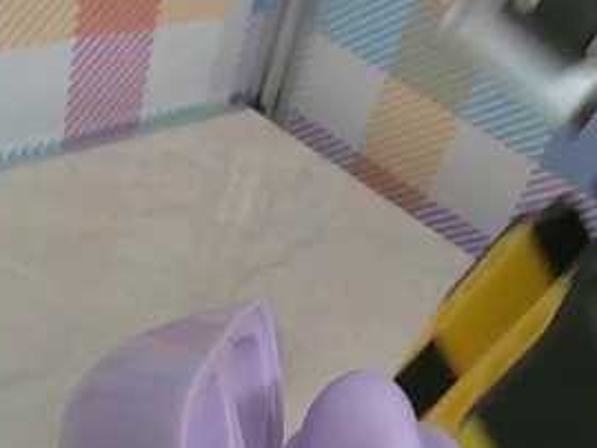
### Which of the two, the spot at <507, 438> or the spot at <267, 103>, is further from the camera? Answer in a sentence.
Looking at the spot at <507, 438> and the spot at <267, 103>, the one further back is the spot at <267, 103>.

### How much farther off is the spot at <280, 58> than the spot at <116, 338>? I need it in m. Answer in a sentence.
The range offset of the spot at <280, 58> beyond the spot at <116, 338> is 0.356 meters.

### What's the camera depth reading for the spot at <291, 278>? I need it in m. Answer in a sentence.
From the look of it, the spot at <291, 278> is 0.668 meters from the camera.

### Estimate how far from the lens the spot at <245, 331> is. I need it in m. Answer in a sentence.
Measured from the camera, the spot at <245, 331> is 0.091 meters away.

### For this image, determine the depth of the spot at <473, 167>. I need it in m. Answer in a sentence.
The z-distance from the camera to the spot at <473, 167> is 0.838 meters.

### Estimate how far the spot at <267, 103> lies from the spot at <507, 438> in the physical scene. I need it in m. Answer in a sentence.
The straight-line distance between the spot at <507, 438> and the spot at <267, 103> is 0.789 meters.

